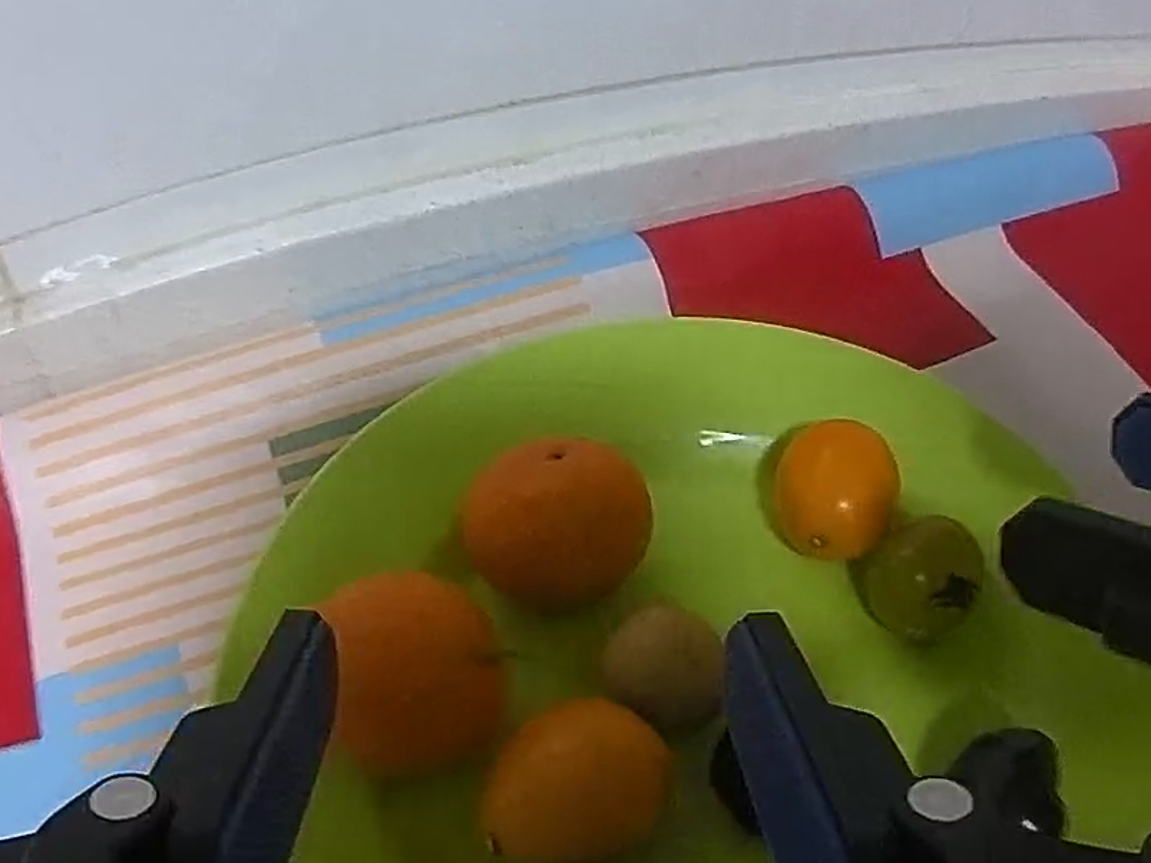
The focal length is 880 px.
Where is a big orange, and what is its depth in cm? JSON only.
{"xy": [413, 690], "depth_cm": 15.7}
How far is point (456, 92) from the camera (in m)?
0.24
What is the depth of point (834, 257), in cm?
27.9
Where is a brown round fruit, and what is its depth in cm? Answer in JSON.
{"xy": [664, 668], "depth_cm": 16.8}
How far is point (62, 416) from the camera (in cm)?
22.6
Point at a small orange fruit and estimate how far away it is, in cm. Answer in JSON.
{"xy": [578, 783], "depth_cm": 14.7}
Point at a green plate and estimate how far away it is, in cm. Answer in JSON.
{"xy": [1087, 726], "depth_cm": 16.3}
